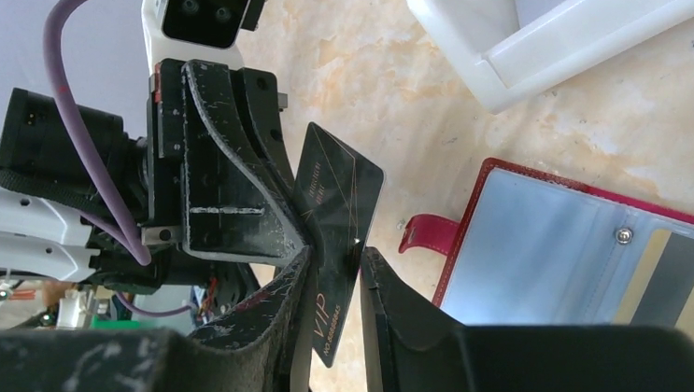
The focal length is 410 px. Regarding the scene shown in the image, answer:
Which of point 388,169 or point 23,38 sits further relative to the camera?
point 23,38

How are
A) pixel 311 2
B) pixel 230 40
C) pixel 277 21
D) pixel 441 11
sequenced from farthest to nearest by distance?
pixel 277 21
pixel 311 2
pixel 230 40
pixel 441 11

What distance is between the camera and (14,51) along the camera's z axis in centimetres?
55.6

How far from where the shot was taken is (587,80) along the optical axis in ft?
0.625

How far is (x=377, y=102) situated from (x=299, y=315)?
0.239 m

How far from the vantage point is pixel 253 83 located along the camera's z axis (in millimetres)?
221

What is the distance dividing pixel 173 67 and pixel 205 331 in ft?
0.573

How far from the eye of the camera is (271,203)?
6.92 inches

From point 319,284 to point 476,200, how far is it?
11.0cm

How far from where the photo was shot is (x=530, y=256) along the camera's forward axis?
0.625 ft

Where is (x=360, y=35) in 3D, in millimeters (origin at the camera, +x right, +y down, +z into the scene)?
(11, -138, 347)

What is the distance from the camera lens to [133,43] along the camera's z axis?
2.032 ft

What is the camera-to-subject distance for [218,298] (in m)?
0.485

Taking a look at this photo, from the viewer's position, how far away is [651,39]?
0.562 feet

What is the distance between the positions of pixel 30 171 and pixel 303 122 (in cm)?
22.7

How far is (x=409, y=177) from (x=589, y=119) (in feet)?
0.380

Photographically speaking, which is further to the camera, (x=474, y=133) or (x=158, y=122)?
(x=474, y=133)

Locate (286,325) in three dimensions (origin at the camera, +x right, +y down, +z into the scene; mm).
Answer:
(-13, 27, 84)

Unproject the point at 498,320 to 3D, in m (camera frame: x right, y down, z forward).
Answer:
(0.075, 0.062, 0.198)

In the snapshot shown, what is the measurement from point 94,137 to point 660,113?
296 mm

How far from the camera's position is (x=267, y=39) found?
19.92 inches

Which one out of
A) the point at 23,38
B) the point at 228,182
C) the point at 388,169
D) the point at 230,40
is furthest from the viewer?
the point at 23,38

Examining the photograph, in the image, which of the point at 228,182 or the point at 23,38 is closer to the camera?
the point at 228,182
